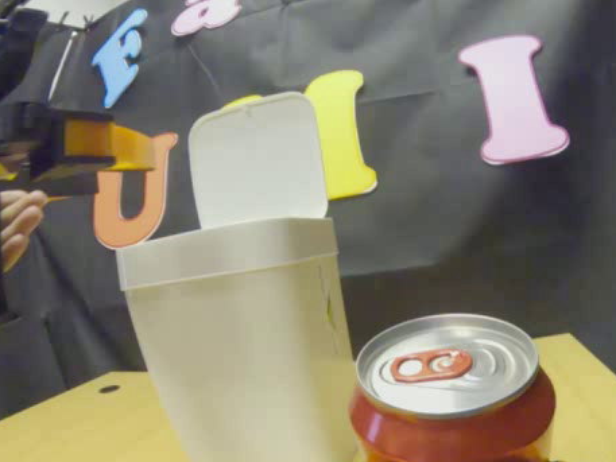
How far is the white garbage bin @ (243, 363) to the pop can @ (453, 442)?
31.2 cm

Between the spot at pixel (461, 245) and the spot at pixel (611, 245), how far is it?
28.1 cm

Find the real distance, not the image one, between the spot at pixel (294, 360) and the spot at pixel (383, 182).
53.4 cm

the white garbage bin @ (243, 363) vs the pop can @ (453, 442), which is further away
The white garbage bin

